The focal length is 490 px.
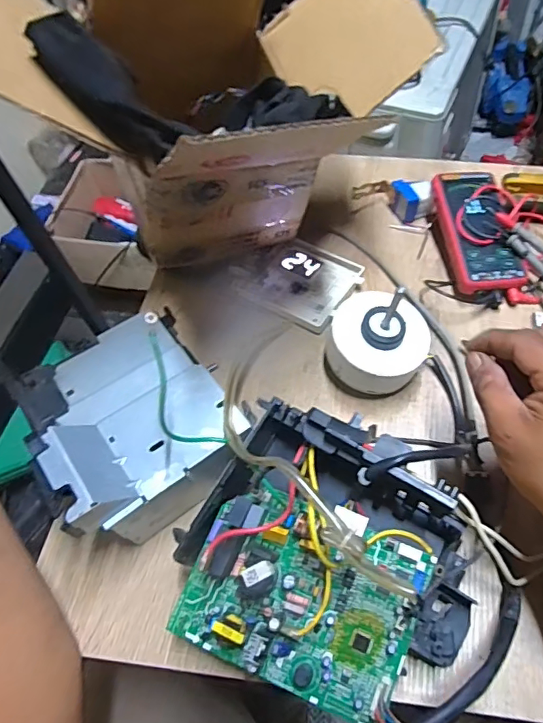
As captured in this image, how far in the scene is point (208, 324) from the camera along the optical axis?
54.1cm

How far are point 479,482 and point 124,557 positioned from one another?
0.299m

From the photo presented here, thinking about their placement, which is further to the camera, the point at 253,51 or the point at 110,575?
the point at 253,51

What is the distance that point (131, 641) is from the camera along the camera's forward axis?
1.261 ft

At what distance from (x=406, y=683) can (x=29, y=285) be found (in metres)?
0.937

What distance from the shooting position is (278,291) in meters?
0.532

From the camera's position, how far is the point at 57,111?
341mm

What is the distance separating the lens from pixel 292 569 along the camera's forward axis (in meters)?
0.348

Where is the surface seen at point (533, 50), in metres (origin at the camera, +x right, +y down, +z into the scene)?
(0.897, -1.047, 1.574)

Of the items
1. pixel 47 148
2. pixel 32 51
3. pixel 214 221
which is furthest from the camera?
pixel 47 148

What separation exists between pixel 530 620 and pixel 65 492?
35.0cm

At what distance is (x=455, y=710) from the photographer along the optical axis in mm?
276

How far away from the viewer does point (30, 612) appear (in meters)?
0.352

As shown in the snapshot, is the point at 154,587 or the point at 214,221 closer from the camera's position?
the point at 154,587

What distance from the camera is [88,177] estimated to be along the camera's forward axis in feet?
4.401

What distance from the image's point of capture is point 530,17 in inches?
62.37

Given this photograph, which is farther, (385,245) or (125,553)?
(385,245)

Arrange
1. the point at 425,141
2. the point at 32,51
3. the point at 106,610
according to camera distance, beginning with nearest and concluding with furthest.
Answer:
the point at 32,51 → the point at 106,610 → the point at 425,141

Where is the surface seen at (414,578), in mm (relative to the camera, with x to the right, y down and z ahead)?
(102, 151, 327)

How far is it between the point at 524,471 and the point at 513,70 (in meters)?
1.770

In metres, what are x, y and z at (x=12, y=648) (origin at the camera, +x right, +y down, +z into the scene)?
(-0.160, 0.184, 0.339)

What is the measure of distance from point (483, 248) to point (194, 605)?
1.403 feet

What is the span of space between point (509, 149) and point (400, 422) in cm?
162.1
